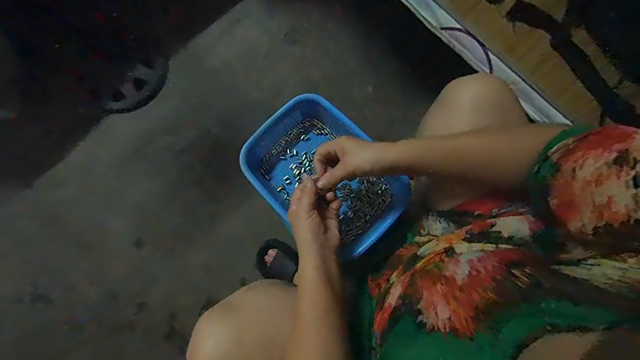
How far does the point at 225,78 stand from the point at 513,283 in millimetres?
938

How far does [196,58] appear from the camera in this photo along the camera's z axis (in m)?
0.869

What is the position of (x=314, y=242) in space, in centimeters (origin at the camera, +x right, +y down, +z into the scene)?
(-0.8, 8.7, 37.8)

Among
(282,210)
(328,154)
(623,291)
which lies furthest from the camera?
(282,210)

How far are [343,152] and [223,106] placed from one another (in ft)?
2.217

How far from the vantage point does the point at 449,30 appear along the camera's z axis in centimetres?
48.8

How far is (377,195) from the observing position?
21.19 inches

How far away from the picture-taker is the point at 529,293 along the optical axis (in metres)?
0.238

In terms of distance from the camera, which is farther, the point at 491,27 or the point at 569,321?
the point at 491,27

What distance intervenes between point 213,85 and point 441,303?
0.897 meters

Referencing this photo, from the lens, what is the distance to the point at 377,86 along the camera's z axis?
83.3 cm

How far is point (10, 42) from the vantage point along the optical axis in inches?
27.53

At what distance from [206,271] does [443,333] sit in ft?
2.326

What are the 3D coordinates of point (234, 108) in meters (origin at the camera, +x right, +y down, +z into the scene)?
(-0.295, -0.248, 0.940)

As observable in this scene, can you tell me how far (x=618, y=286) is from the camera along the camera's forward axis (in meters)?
0.199

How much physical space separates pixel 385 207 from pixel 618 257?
0.332 meters

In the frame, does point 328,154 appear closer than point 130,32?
Yes

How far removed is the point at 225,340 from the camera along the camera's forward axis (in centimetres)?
35.3

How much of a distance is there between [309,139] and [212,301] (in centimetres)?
54.9

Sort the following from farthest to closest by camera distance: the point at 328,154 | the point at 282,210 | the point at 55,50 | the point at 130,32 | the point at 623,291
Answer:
the point at 130,32 → the point at 55,50 → the point at 282,210 → the point at 328,154 → the point at 623,291

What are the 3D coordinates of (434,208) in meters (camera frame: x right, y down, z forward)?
(0.210, 0.052, 0.498)

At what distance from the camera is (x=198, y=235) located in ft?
2.712

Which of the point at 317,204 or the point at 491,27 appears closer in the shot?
the point at 317,204
